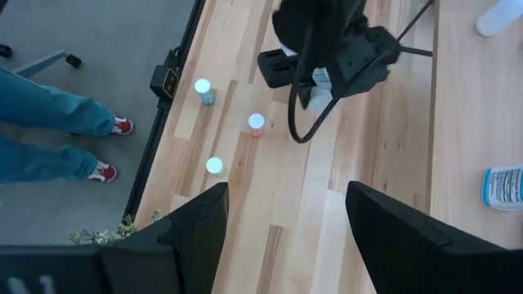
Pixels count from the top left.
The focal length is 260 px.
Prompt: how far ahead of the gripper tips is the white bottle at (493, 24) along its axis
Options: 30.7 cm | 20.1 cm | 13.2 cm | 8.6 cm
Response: 30.7 cm

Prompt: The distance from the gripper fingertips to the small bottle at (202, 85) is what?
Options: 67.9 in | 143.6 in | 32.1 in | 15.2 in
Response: 15.2 in

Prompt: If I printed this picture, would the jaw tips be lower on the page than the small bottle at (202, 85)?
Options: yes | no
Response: yes

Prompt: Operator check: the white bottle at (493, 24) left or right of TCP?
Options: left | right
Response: right

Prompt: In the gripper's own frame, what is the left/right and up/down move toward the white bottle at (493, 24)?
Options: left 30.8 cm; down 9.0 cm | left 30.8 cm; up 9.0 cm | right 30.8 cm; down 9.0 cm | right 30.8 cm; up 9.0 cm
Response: right 30.8 cm; up 9.0 cm

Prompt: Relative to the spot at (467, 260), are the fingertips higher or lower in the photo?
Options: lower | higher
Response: higher

